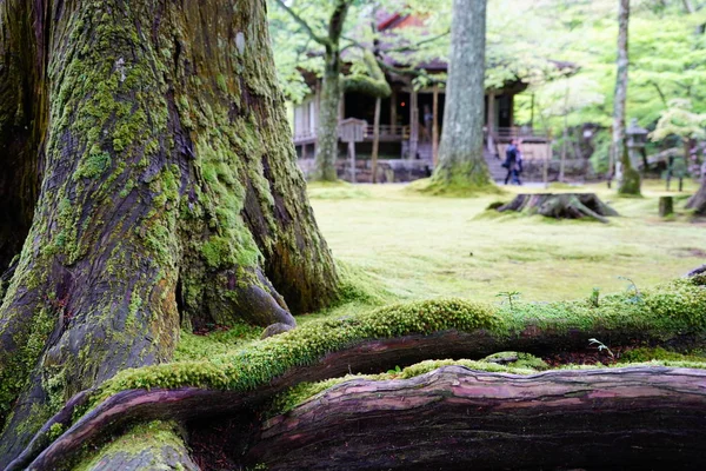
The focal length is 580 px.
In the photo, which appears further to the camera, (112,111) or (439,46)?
(439,46)

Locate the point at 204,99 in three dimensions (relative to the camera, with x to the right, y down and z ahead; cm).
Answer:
(-72, -65, 280)

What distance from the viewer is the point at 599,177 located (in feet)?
98.2

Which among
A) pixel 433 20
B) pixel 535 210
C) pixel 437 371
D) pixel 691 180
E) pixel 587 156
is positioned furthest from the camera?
pixel 587 156

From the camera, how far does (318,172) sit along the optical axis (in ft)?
63.3

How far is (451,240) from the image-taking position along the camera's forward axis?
24.8ft

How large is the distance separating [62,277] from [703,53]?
986 inches

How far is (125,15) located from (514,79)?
23.6 meters

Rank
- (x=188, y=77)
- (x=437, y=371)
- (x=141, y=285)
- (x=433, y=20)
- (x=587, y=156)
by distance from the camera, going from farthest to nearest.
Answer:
(x=587, y=156), (x=433, y=20), (x=188, y=77), (x=141, y=285), (x=437, y=371)

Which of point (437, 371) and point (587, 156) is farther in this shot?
point (587, 156)

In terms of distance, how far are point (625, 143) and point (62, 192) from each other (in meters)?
15.7

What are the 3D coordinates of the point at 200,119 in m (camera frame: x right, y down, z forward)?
(-0.72, -0.55, 2.75)

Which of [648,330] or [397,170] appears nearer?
[648,330]

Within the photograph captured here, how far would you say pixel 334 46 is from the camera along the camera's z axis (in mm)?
17984

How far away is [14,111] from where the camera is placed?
9.77 ft

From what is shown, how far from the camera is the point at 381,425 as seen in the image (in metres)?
1.70

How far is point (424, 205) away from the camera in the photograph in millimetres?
14070

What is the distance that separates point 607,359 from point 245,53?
2.24 meters

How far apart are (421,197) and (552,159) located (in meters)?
19.4

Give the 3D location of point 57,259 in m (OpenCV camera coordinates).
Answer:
(-1.11, 0.09, 2.18)

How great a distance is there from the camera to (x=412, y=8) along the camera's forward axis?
20.4m

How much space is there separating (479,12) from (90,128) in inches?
626

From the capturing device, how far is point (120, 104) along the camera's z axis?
2379mm
